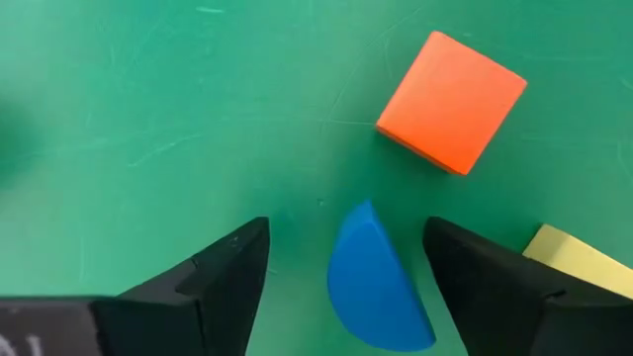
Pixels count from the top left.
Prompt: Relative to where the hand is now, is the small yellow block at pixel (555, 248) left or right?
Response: Right.

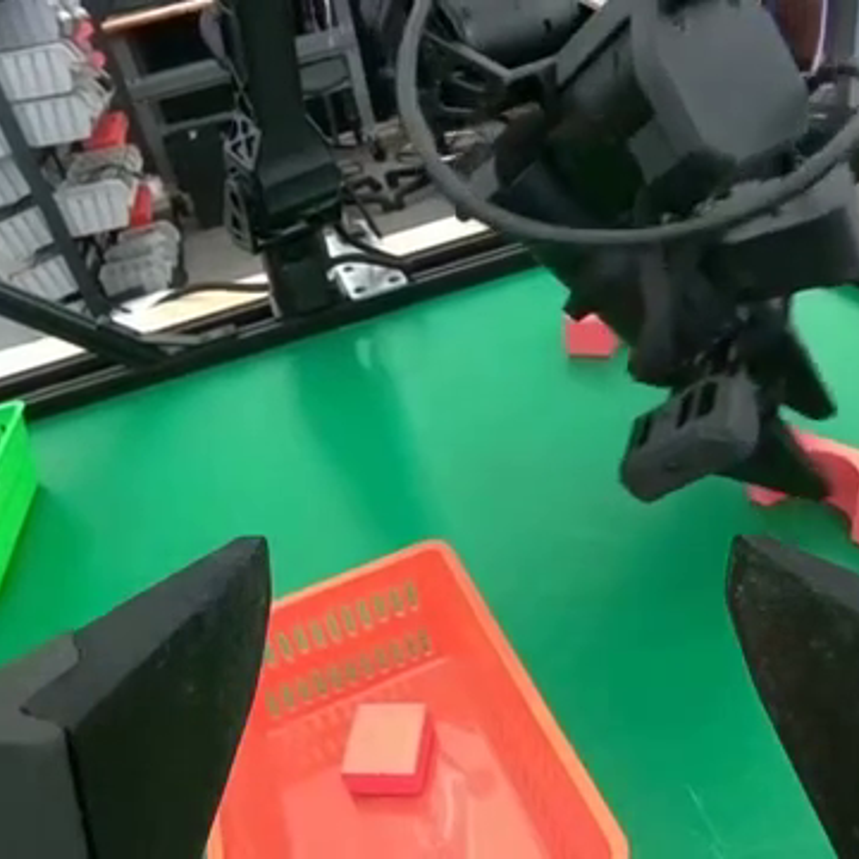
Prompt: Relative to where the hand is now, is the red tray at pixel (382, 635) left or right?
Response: Left.

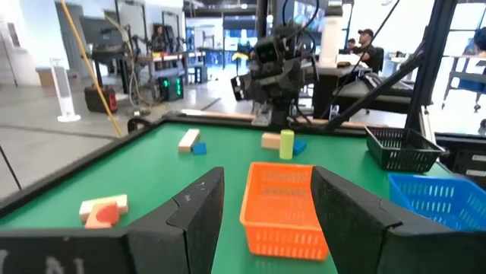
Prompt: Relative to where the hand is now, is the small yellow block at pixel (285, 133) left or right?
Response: Right.

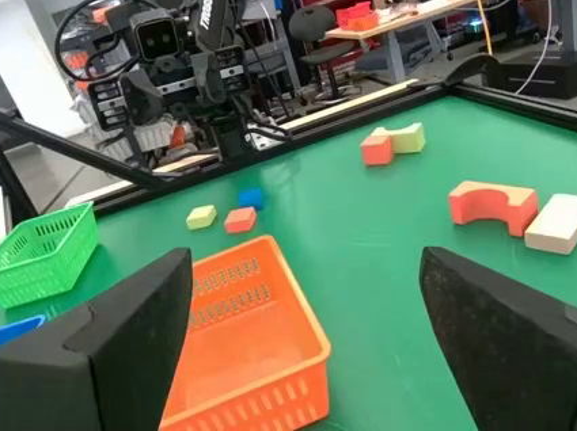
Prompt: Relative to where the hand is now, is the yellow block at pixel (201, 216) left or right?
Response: Left.

